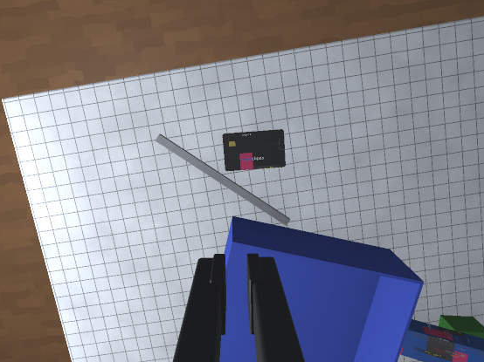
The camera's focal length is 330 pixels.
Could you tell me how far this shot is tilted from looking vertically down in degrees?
14
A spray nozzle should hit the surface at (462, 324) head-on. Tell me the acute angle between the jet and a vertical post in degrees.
90
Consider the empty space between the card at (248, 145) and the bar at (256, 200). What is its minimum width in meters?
0.007
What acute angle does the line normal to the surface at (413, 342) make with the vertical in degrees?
24
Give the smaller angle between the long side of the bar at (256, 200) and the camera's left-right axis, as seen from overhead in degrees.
34
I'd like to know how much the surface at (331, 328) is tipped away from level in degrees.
0
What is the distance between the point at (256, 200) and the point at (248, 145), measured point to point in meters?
0.079
